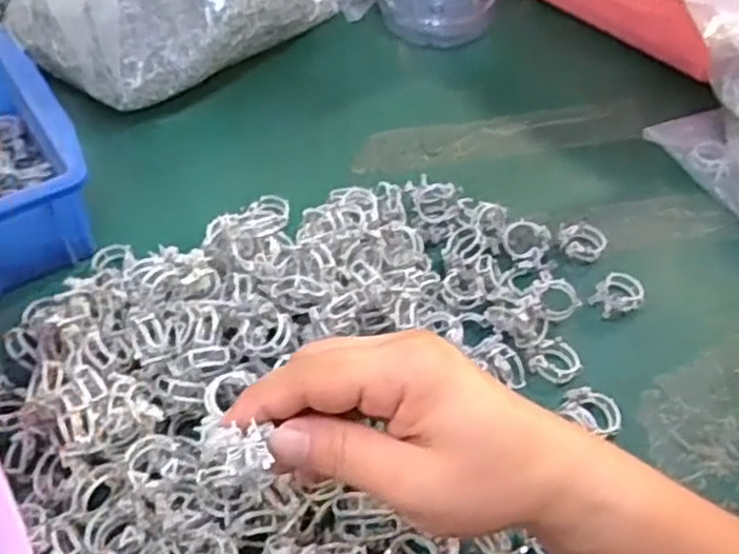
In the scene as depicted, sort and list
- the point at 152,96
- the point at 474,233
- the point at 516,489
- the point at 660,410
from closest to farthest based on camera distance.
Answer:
the point at 516,489 → the point at 660,410 → the point at 474,233 → the point at 152,96

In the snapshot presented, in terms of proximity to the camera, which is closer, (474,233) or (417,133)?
(474,233)

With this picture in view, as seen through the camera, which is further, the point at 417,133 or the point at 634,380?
the point at 417,133

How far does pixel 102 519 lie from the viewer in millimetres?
340

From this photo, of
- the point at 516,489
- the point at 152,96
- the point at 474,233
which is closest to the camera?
the point at 516,489

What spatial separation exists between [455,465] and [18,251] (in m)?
0.308

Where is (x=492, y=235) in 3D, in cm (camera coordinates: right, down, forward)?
(8.0, -2.7, 47.7)

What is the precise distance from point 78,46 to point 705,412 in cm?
46.5

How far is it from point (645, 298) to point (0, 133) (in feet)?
1.441

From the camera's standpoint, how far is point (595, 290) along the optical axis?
17.78 inches

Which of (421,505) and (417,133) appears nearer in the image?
(421,505)

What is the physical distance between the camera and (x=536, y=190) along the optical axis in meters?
0.525

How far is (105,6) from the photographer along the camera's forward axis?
50.0cm

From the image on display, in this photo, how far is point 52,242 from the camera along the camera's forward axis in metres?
0.435

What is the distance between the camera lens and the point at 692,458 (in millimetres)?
391

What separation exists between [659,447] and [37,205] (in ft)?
1.219

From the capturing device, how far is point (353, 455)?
25.1 cm

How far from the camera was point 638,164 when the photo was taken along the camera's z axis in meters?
0.545

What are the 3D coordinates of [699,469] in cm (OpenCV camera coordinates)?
(17.6, 10.2, 38.8)

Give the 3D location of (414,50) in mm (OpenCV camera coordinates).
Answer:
(38, -194, 622)

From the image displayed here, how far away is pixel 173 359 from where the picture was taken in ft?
1.212

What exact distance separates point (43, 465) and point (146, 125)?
286mm

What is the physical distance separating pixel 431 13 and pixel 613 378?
35.7cm
